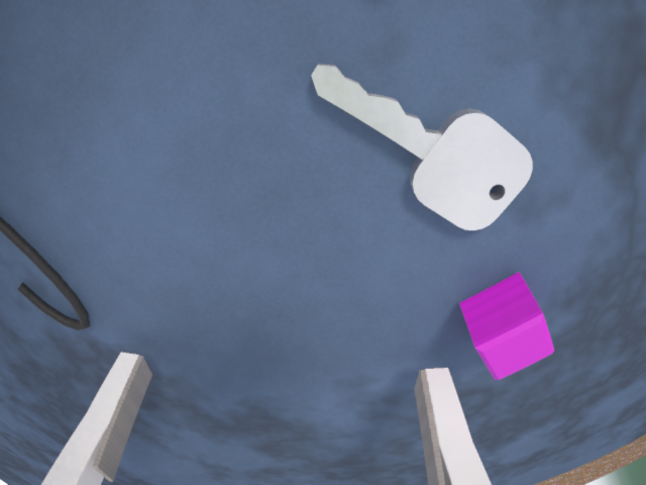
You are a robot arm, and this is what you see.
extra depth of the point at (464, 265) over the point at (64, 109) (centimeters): 2.2
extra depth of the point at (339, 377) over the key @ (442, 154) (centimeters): 4.8
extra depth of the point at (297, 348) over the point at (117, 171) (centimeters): 3.2
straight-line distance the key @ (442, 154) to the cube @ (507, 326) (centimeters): 4.5
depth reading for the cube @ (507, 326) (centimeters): 8.1
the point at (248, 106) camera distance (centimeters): 7.0
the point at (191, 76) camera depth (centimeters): 6.6
